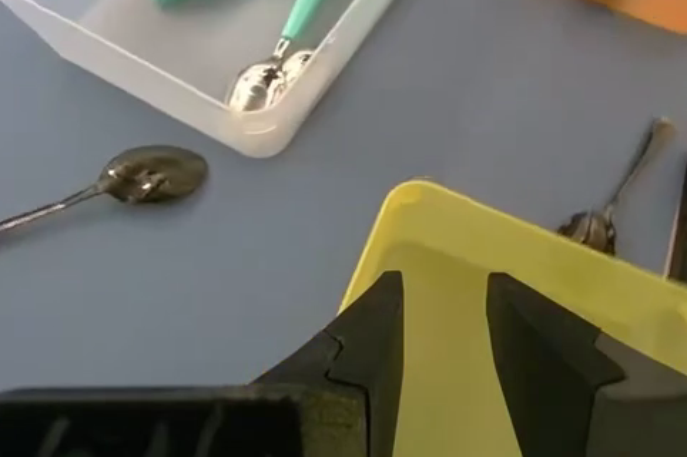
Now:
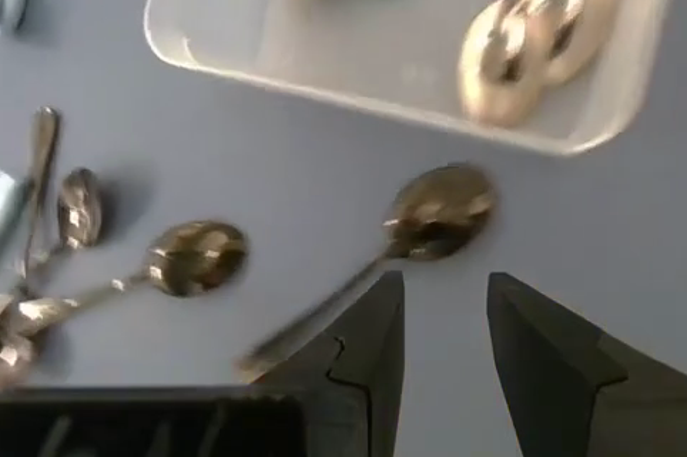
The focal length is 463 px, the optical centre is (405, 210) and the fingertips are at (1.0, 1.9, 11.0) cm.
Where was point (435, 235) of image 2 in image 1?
[146, 185]
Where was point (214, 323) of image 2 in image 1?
out of view
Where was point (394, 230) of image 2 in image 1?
[114, 173]
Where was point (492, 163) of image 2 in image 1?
[213, 153]
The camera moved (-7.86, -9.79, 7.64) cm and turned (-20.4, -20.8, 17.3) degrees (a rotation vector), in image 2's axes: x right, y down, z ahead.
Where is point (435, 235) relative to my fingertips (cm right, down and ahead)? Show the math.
In image 1: (146, 185)
Lens distortion: small
With the camera's turn undone = (146, 185) rotated by (20.4, 20.8, -17.3) degrees = (307, 76)
Parallax in y = 76 - 235 = -159 px
Pixels from centre = 76 - 210 = -134 px
Depth = (focal length × move down - pixels from centre × move ahead) / parallax = (463 × (-9.79) - (-134) × 7.64) / (-159) = (-4532.77 - (-1023.76)) / (-159) = -3509.01 / (-159) = 22.1 cm
Right of the camera = (x - centre x) × depth / focal length = (435 - 405) × 22.1 / 463 = 1.4 cm
Down from the camera = (y - centre y) × depth / focal length = (235 - 210) × 22.1 / 463 = 1.2 cm
Offset = (right, down, depth) - fingertips = (1.4, 1.2, 22.1) - (1.0, 1.9, 11.0) = (0.4, -0.7, 11.1) cm
Between the fingers? no
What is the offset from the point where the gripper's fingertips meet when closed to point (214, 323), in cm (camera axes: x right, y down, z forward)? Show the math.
In image 1: out of view, so can't triangulate
Depth ≈ 25.7 cm
Right of the camera = (x - centre x) × depth / focal length = (214 - 405) × 25.7 / 463 = -10.6 cm
Down from the camera = (y - centre y) × depth / focal length = (323 - 210) × 25.7 / 463 = 6.3 cm
Offset = (right, down, depth) - fingertips = (-10.6, 6.3, 25.7) - (1.0, 1.9, 11.0) = (-11.6, 4.4, 14.7) cm
Between the fingers? no
